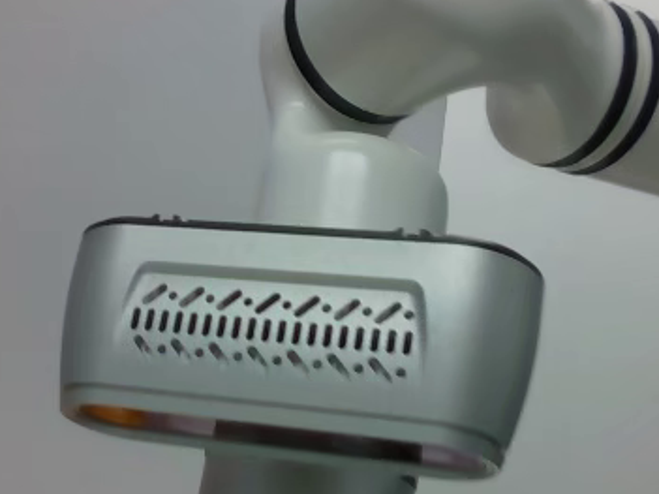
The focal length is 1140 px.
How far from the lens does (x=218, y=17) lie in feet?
2.874

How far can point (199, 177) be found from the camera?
86.6 centimetres

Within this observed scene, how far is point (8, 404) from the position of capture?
861 mm

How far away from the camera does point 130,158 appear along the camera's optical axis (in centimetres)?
87.2

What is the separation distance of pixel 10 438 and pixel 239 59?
0.339m

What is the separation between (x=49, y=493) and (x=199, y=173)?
0.270 meters

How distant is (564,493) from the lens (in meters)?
2.557

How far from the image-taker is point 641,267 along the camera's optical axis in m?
2.560

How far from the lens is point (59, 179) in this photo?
87.5cm

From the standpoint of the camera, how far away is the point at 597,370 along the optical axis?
2555mm

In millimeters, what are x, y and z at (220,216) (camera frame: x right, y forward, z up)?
(-82, 863, 23)

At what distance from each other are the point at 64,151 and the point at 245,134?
0.462 ft

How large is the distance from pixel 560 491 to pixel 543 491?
36 mm

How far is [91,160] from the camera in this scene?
0.874 metres

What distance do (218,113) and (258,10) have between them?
0.082 metres

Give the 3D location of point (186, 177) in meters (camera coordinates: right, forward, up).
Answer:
(-0.108, 0.867, 0.053)

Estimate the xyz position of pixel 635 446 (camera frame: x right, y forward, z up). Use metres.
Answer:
(0.663, 2.551, -0.437)

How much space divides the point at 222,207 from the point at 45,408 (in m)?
0.206
